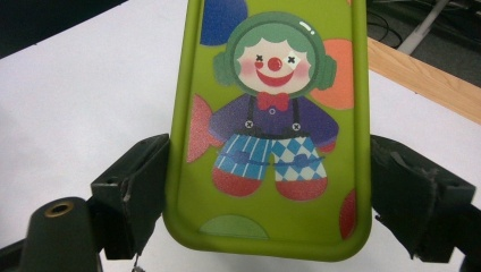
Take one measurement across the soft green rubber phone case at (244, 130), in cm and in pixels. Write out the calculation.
Real span ≈ 6.6 cm
Edges: (173, 130), (368, 130)
Span in the image = 368 - 173 = 195 px
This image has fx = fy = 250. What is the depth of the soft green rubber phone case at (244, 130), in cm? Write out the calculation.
Distance = focal length * real span / span in the image = 250 * 6.6 / 195 = 8.5 cm
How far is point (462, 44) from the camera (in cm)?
137.4
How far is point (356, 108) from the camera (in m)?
0.083
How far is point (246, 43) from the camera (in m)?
0.090
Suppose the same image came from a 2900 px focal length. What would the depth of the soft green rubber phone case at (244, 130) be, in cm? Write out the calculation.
Distance = focal length * real span / span in the image = 2900 * 6.6 / 195 = 98.2 cm
